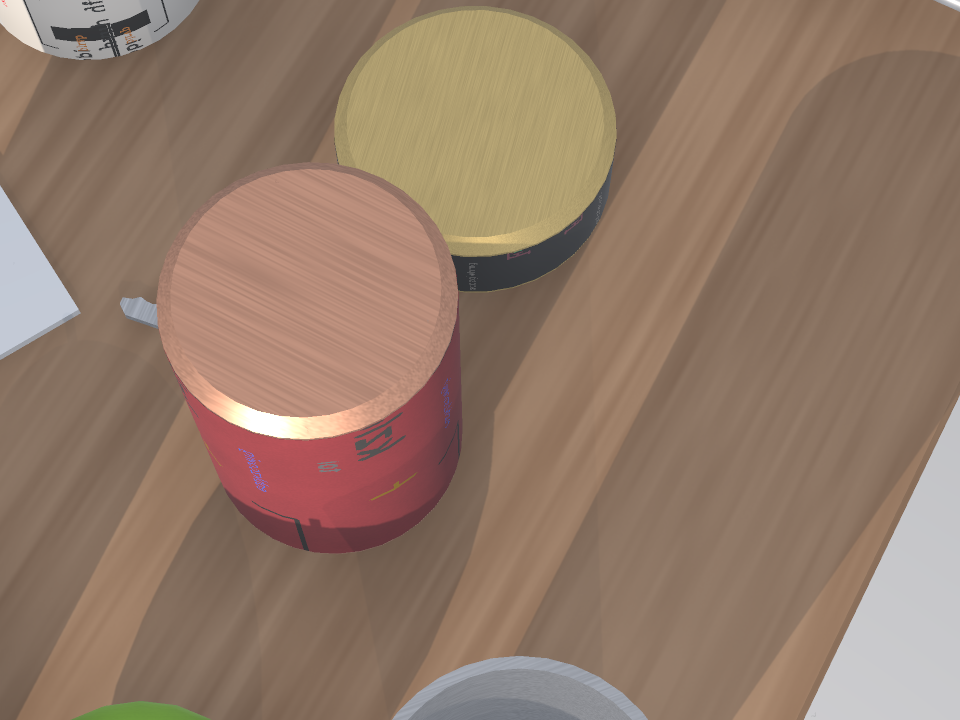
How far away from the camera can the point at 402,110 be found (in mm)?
552

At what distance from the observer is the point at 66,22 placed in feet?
1.87

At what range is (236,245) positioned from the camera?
0.45 metres

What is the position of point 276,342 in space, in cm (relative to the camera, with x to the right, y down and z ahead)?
(-4.9, -0.4, 44.3)

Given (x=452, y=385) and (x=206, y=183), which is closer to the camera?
(x=452, y=385)

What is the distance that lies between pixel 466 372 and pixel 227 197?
12.5 cm

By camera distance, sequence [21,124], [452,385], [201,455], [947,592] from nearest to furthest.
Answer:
[452,385] → [201,455] → [21,124] → [947,592]

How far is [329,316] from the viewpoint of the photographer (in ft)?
1.46

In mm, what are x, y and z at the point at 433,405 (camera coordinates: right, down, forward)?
(-12, 11, 464)

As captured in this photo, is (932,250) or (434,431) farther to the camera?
(932,250)

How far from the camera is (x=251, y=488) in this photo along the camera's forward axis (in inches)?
19.34

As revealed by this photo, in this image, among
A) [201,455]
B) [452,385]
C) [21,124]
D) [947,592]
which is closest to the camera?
[452,385]

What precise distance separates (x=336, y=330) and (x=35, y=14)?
19.0 cm

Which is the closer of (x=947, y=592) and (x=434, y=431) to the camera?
(x=434, y=431)

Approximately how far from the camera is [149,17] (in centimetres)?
58.1

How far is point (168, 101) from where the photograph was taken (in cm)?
59.3

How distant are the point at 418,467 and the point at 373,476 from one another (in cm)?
2.0

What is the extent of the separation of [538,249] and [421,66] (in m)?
0.07

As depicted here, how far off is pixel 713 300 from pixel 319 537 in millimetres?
144

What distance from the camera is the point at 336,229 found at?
1.491ft

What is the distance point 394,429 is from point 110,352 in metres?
0.14

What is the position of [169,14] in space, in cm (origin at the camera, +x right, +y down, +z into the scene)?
(-9.9, -11.0, 58.7)

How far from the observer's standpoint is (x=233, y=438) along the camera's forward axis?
452 millimetres
